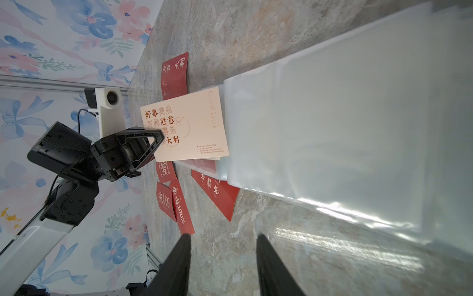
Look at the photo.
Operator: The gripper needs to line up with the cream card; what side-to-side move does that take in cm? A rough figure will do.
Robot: left 6
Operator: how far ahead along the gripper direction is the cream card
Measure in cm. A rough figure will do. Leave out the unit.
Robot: 18
